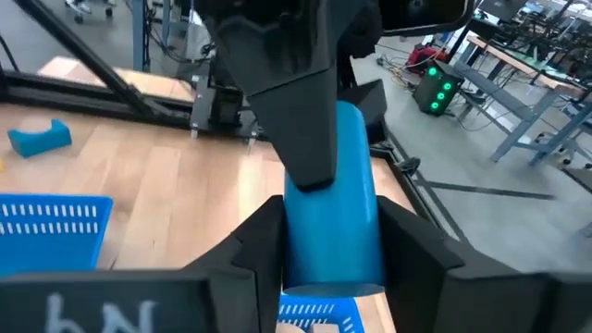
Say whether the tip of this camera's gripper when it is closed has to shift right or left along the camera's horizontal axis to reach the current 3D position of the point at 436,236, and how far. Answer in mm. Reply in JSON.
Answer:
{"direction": "right", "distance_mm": 25}

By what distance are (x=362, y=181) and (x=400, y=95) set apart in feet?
12.58

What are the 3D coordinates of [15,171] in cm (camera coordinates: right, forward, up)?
(-36.2, 38.3, -0.6)

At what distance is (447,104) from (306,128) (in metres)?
3.82

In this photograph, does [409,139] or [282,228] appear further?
[409,139]

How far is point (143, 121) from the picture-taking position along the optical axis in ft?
1.73

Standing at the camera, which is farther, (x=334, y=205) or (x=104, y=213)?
(x=104, y=213)

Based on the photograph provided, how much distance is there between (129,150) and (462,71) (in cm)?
387.6

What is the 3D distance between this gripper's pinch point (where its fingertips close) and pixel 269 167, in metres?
0.43

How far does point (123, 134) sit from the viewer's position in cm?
49.4

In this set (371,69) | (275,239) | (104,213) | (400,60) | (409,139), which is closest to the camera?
(275,239)

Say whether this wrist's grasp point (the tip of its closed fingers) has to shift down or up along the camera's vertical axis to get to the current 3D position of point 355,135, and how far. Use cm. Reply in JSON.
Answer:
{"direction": "up", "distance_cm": 2.9}

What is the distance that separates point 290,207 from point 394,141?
2694mm

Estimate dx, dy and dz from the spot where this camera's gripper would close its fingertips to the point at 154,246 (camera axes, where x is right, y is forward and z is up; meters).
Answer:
(-0.182, 0.252, -0.078)

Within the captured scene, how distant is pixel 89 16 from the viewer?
262.7 cm

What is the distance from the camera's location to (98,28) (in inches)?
98.38

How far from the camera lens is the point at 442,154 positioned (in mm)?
2733

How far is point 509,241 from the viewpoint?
2.01 metres

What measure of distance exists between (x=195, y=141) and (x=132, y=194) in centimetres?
15.7

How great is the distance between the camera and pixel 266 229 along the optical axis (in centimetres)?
8.0

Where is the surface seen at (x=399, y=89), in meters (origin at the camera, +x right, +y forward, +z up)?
(1.297, 3.792, 0.980)

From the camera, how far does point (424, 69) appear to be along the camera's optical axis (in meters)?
4.25

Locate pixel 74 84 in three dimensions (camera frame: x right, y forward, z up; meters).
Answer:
(-0.389, 0.521, 0.144)

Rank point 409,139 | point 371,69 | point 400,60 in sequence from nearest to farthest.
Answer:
1. point 409,139
2. point 371,69
3. point 400,60

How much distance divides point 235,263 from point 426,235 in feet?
0.16

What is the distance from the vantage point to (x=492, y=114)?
141.45 inches

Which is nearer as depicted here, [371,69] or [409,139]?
[409,139]
